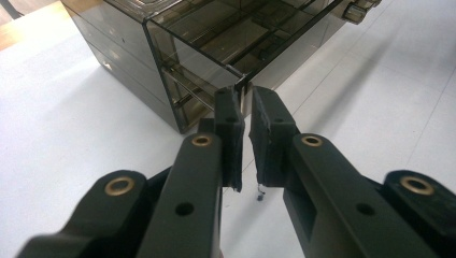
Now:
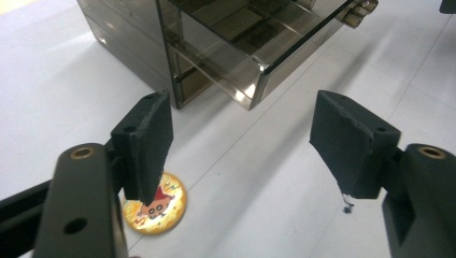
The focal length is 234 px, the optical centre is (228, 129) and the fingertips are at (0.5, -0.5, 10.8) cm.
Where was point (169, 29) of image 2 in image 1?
[164, 54]
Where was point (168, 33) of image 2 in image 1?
[162, 59]
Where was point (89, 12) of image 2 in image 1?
[90, 38]
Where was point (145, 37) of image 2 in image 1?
[140, 63]
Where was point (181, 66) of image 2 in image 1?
[181, 90]
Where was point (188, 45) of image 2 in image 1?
[185, 70]
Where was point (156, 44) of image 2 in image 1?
[151, 71]
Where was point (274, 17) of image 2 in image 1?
[281, 29]
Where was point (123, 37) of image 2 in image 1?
[121, 62]
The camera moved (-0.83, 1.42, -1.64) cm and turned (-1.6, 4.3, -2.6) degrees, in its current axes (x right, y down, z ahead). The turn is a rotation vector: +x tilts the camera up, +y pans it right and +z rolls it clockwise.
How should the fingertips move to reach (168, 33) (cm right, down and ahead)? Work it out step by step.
In image 1: (162, 59)
Lens distortion: small
With the camera's turn undone = (162, 59) rotated by (1.6, -4.3, 2.6) degrees = (145, 47)
Parallax in x = 145 − 168 = -23 px
Pixels from centre = 145 − 228 = -83 px
Depth = (focal length × move right − pixels from centre × move ahead) ÷ parallax = (234 × (-0.83) − (-83) × (-1.64)) ÷ (-23) = (-194.22 − 136.12) ÷ (-23) = -330.34 ÷ (-23) = 14.4 cm
Right of the camera = (x − centre x) × depth ÷ focal length = (168 − 228) × 14.4 ÷ 234 = -3.7 cm
Down from the camera = (y − centre y) × depth ÷ focal length = (33 − 129) × 14.4 ÷ 234 = -5.9 cm
From the fingertips = (right, down, depth) − fingertips = (-3.7, -5.9, 14.4) − (0.5, -0.5, 10.8) = (-4.2, -5.4, 3.6) cm
Between the fingers? no
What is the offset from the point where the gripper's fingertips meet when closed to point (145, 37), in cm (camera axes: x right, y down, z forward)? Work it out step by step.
In image 1: (140, 63)
Lens distortion: small
With the camera's turn undone = (140, 63) rotated by (1.6, -4.3, 2.6) degrees = (122, 49)
Parallax in x = 122 − 145 = -23 px
Pixels from centre = 122 − 228 = -106 px
Depth = (focal length × move right − pixels from centre × move ahead) ÷ parallax = (234 × (-0.83) − (-106) × (-1.64)) ÷ (-23) = (-194.22 − 173.84) ÷ (-23) = -368.06 ÷ (-23) = 16.0 cm
Right of the camera = (x − centre x) × depth ÷ focal length = (145 − 228) × 16.0 ÷ 234 = -5.7 cm
Down from the camera = (y − centre y) × depth ÷ focal length = (37 − 129) × 16.0 ÷ 234 = -6.3 cm
From the fingertips = (right, down, depth) − fingertips = (-5.7, -6.3, 16.0) − (0.5, -0.5, 10.8) = (-6.2, -5.8, 5.2) cm
Between the fingers? no
